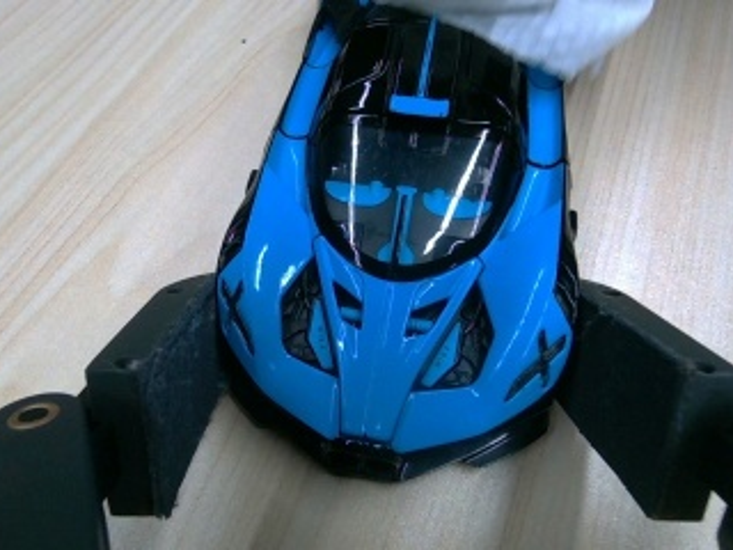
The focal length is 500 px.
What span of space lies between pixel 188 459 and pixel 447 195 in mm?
61

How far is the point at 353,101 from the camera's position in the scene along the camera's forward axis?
0.309 feet

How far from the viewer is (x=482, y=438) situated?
0.263ft

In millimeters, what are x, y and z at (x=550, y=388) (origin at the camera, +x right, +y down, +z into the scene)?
(29, 18, 81)

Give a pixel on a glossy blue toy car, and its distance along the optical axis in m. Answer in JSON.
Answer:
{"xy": [395, 262], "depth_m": 0.084}

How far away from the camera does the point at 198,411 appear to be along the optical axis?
80 millimetres

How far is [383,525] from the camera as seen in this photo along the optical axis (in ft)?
0.31

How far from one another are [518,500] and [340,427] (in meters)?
0.04

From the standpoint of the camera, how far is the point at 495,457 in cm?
9.6

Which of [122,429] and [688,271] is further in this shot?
[688,271]

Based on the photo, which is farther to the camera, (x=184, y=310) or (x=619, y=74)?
(x=619, y=74)

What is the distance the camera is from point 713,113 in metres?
0.14

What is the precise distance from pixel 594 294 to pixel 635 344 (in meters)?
0.01

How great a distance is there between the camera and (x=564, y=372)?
0.08 meters

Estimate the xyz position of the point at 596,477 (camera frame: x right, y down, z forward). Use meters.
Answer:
(0.045, 0.040, 0.099)

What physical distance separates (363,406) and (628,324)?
0.135 ft

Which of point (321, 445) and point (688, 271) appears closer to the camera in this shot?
point (321, 445)

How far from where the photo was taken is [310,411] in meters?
0.08
